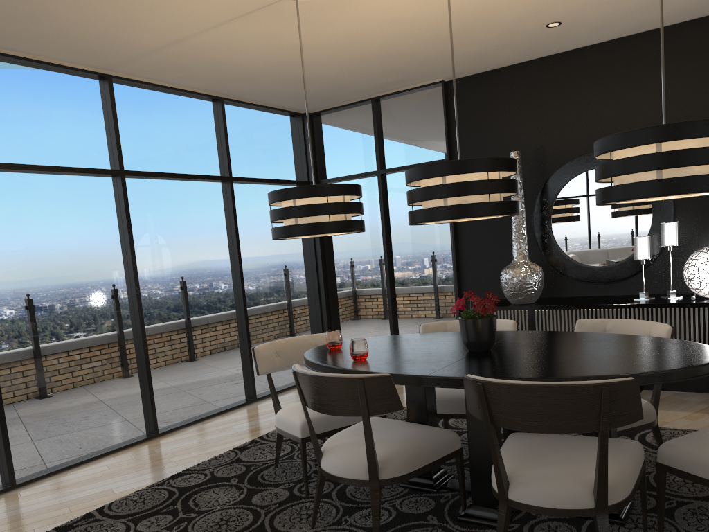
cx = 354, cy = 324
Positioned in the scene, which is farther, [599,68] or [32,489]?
[599,68]

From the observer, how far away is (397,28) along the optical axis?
4.04m

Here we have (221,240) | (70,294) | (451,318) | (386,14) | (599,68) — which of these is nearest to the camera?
(386,14)

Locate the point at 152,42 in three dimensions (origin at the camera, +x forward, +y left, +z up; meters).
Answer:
(3.89, 1.29, 1.80)

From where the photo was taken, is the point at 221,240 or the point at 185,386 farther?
the point at 221,240

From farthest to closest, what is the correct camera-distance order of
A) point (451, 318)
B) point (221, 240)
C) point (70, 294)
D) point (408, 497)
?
point (451, 318), point (221, 240), point (70, 294), point (408, 497)

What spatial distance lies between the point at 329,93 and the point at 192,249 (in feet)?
6.20

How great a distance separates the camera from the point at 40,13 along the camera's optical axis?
331 centimetres

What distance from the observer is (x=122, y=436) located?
4.59 meters

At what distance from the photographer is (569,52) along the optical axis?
4.86 meters

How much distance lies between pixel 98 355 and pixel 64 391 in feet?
1.15

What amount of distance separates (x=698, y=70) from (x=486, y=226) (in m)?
1.93

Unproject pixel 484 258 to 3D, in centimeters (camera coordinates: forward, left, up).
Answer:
(551, -117, 60)

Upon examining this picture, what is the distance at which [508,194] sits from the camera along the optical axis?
3081 millimetres

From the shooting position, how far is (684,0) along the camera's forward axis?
13.1 feet

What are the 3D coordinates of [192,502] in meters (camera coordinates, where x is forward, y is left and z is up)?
(3.38, 0.90, -0.98)

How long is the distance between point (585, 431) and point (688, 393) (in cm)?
309

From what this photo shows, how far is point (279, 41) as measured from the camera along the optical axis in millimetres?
4087

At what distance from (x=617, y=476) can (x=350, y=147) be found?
4.61 m

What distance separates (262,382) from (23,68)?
124 inches

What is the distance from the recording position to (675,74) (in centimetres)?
448

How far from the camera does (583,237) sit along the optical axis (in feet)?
16.4
